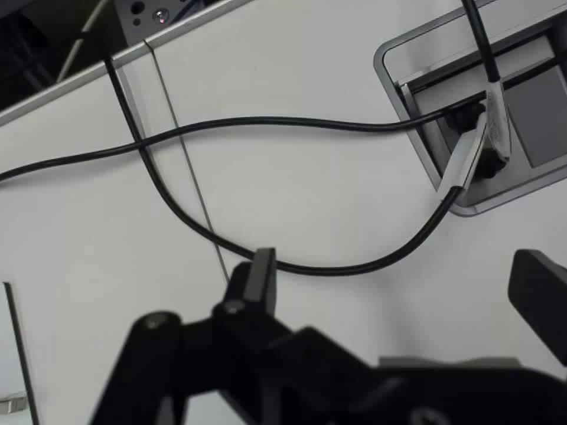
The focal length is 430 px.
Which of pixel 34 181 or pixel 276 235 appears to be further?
pixel 34 181

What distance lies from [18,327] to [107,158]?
167 mm

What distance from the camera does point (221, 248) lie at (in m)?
0.362

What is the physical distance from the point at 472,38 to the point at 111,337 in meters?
0.379

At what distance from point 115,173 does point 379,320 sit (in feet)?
0.875

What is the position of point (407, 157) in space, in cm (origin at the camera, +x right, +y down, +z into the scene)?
(9.9, -4.4, 33.8)

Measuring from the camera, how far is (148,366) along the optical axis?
96 millimetres

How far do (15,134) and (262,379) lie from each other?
0.446 metres

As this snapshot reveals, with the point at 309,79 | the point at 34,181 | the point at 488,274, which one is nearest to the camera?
the point at 488,274

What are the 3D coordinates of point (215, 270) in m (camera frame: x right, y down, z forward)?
(-0.055, 0.047, 0.359)

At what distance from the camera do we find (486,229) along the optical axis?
0.310 metres

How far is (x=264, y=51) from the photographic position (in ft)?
1.290

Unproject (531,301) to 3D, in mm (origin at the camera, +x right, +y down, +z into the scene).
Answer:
(84, 30, 141)

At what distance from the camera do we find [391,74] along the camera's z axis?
0.346 m

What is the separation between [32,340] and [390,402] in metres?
0.398

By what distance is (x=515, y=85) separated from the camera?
1.081 feet

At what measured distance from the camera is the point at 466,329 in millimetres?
299

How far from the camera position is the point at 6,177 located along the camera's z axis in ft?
1.399

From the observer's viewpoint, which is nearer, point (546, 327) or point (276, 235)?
point (546, 327)

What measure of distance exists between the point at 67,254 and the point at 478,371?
38.5 cm

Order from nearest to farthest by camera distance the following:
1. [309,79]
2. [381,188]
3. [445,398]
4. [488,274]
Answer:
[445,398], [488,274], [381,188], [309,79]

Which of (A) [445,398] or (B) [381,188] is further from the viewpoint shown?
(B) [381,188]

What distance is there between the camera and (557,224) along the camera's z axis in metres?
0.299
